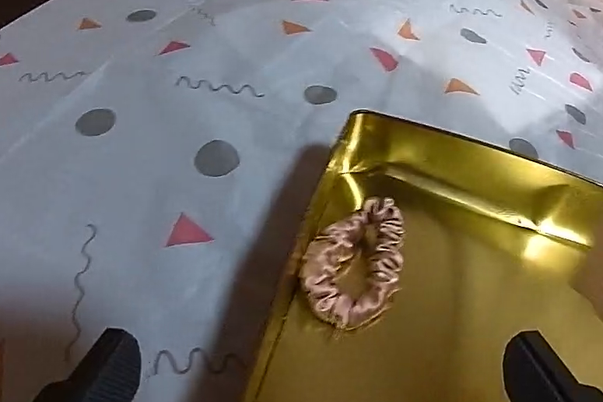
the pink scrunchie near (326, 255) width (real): 0.064 m
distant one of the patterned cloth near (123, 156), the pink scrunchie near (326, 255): the patterned cloth
